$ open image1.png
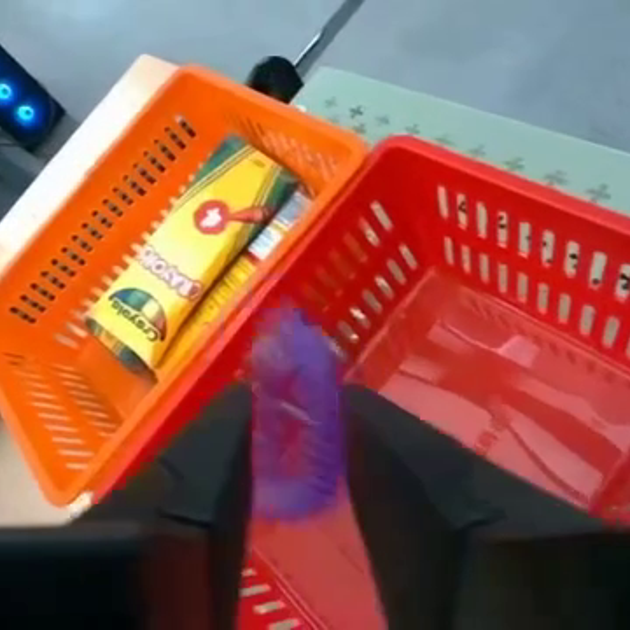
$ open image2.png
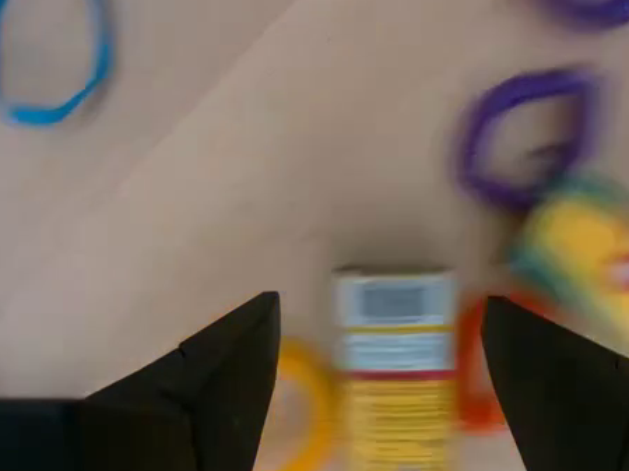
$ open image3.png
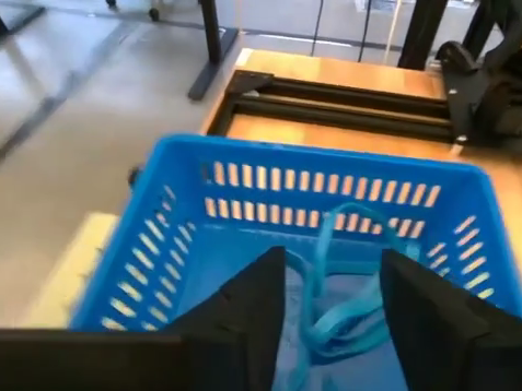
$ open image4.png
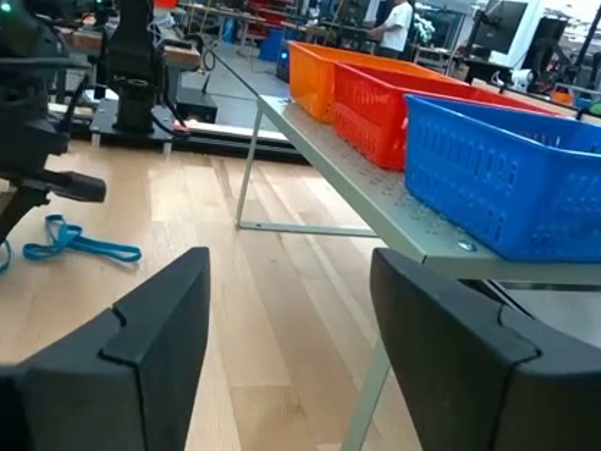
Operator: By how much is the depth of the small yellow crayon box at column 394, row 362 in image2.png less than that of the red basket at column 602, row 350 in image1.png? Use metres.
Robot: 0.024 m
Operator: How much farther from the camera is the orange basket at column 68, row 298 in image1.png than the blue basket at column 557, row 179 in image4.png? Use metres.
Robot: 0.063 m
